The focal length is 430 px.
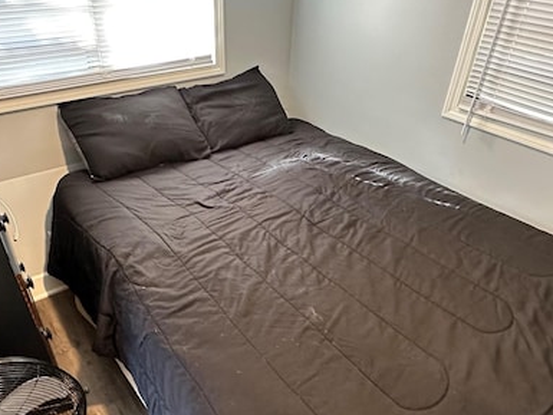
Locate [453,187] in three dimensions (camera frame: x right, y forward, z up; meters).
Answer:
(0.85, 2.14, 0.09)

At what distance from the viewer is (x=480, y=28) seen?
187 centimetres

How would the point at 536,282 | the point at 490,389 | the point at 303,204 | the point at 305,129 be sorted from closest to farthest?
the point at 490,389 < the point at 536,282 < the point at 303,204 < the point at 305,129

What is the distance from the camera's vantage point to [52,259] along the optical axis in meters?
1.90

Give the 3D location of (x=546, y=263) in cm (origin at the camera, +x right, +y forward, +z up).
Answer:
(92, 151, -20)

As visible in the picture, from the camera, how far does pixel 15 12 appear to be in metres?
1.80

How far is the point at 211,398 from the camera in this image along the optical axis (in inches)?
40.1

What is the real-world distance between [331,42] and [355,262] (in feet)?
4.89

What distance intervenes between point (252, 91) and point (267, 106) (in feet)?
0.41

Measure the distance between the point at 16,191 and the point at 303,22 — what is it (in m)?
1.84

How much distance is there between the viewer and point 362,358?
114 centimetres

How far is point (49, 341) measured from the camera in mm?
1865

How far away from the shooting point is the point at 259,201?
71.1 inches

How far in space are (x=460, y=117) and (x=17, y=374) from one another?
204 centimetres

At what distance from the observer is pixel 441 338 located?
122cm

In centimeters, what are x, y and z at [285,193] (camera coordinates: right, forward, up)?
(3, 187, 6)

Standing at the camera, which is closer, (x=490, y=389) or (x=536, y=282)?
(x=490, y=389)

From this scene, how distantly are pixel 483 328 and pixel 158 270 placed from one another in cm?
101

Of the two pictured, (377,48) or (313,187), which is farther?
(377,48)

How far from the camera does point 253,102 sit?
2399mm

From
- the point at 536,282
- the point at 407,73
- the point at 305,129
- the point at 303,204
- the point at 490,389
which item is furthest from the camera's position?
the point at 305,129

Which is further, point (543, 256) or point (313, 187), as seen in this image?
point (313, 187)

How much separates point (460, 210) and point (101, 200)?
1481mm
